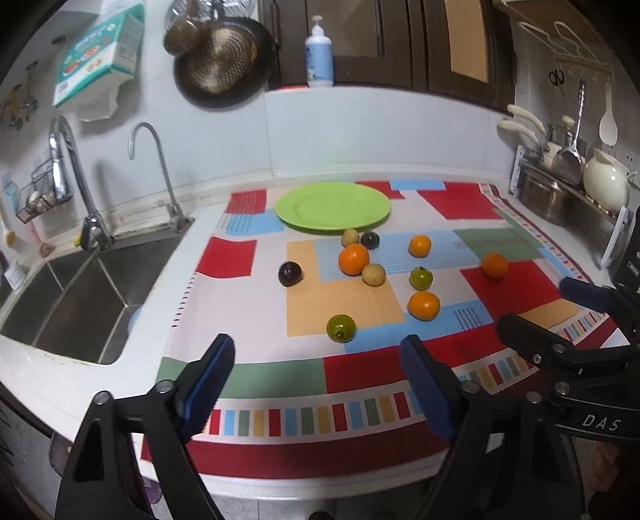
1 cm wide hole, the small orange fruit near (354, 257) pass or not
no

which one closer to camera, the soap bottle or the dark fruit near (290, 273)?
dark fruit

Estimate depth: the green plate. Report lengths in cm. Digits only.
46.8

